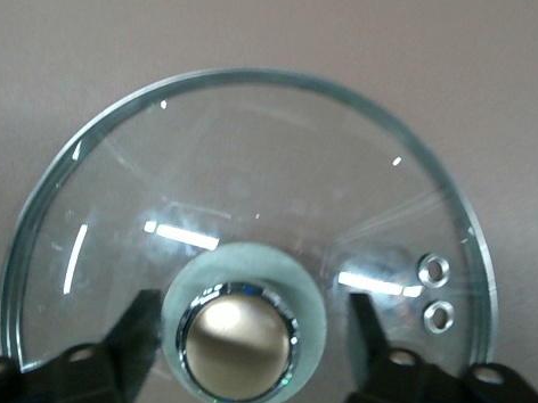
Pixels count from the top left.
Suppose you drive the end effector forward by 1.6 inches. Would you still come up short of the lid at (226, 186)? Reply YES or NO.
YES
Move the end effector until it points at the lid at (226, 186) — how far in each direction, sideways and vertical? I need it in inches. Leave out the unit. Positive means left and up.
(0.7, 1.7)
